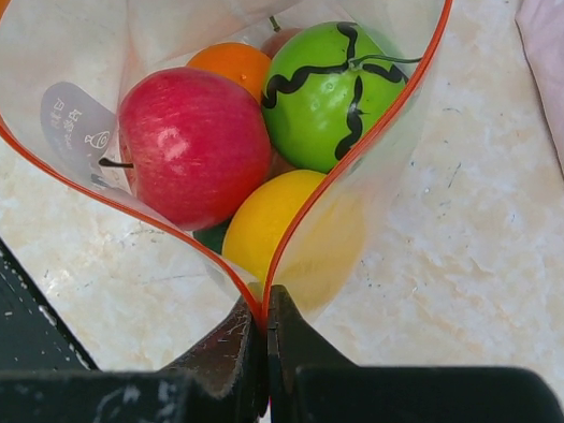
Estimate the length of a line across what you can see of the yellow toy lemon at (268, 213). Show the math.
True size ≈ 5.4 cm
Opposite edges: (239, 265), (294, 170)
Size in the image = √((294 - 239)² + (265 - 170)²) = 110 px
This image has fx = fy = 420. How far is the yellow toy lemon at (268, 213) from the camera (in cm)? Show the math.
Depth = focal length × true size / size in the image = 420 × 5.4 / 110 = 20.6 cm
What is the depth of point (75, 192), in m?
0.324
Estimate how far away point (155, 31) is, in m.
0.329
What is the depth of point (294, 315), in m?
0.105
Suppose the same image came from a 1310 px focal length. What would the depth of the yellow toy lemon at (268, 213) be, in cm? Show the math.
Depth = focal length × true size / size in the image = 1310 × 5.4 / 110 = 64.3 cm
